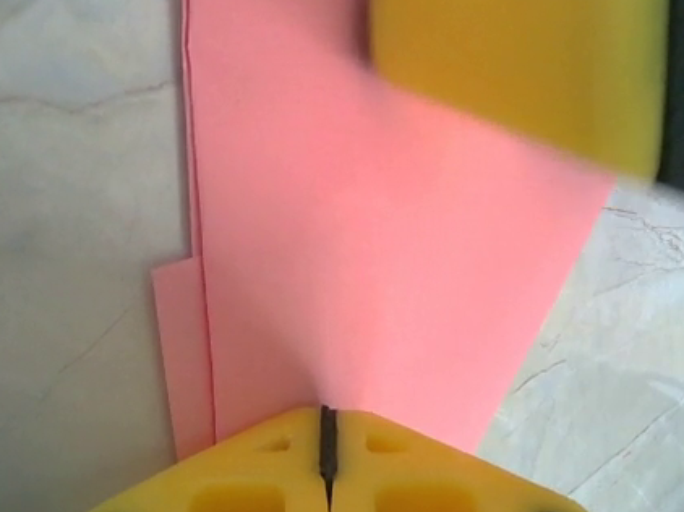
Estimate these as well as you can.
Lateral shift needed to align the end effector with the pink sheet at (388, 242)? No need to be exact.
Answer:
Right: 9 millimeters
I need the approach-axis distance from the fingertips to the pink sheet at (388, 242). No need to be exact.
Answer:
17 millimeters
